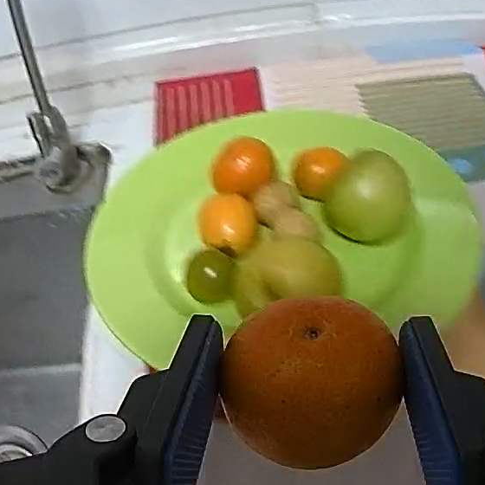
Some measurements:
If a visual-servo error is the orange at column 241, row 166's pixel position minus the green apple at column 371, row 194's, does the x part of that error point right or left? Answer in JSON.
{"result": "left"}
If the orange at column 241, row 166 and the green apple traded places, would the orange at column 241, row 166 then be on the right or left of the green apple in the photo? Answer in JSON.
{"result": "right"}
